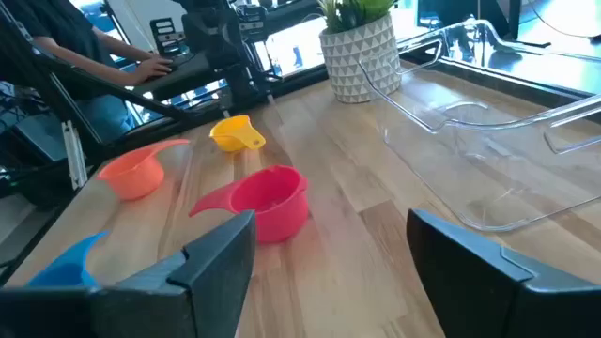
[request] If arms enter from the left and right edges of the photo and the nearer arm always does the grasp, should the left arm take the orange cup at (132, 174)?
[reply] Yes.
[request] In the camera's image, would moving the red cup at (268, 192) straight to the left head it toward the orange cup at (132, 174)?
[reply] Yes.
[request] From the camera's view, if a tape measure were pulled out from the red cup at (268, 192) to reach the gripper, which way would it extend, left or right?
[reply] Right.
